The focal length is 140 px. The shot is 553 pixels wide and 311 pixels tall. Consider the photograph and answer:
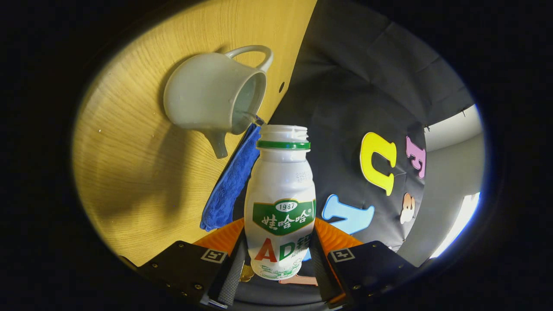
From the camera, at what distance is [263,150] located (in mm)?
90

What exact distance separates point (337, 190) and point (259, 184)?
0.49 meters

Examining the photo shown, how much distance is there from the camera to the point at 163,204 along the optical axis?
127mm

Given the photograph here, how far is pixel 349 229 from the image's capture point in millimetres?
454

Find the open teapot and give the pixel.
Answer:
[211,95]

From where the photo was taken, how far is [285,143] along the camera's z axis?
0.279 feet

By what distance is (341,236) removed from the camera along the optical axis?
3.43 inches

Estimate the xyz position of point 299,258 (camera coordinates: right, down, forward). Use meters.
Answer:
(0.021, 0.108, 0.098)

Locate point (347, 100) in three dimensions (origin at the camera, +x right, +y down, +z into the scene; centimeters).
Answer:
(33.5, -31.4, 54.6)

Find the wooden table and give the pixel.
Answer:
(129,172)

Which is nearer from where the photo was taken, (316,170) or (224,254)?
(224,254)

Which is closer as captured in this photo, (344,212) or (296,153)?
(296,153)

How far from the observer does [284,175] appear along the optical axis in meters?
0.09

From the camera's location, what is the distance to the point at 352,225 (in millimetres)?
459

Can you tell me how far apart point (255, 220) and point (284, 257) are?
5.0cm

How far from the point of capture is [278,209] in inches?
3.11

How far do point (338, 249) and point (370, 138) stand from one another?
66.6 centimetres

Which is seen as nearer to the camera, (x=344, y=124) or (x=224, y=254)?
(x=224, y=254)

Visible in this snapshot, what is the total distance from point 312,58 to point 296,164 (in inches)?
26.96
